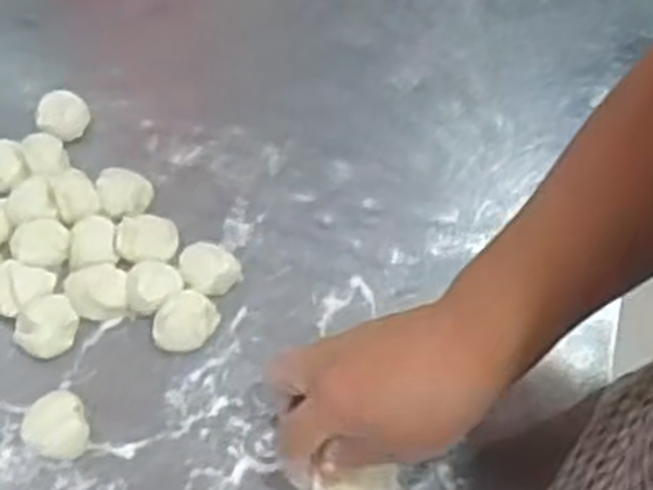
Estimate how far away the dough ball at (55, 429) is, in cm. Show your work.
Edge pixels: (19, 427), (90, 427)
Real span ≈ 3.8 cm
Span in pixels = 90 − 19 = 71 px
Focal length ≈ 990 px
Depth = focal length × real span ÷ span in pixels = 990 × 3.8 ÷ 71 = 53.0 cm
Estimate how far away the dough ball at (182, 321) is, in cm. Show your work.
Edge pixels: (152, 321), (220, 321)
Real span ≈ 3.9 cm
Span in pixels = 220 − 152 = 68 px
Depth = focal length × real span ÷ span in pixels = 990 × 3.9 ÷ 68 = 56.8 cm
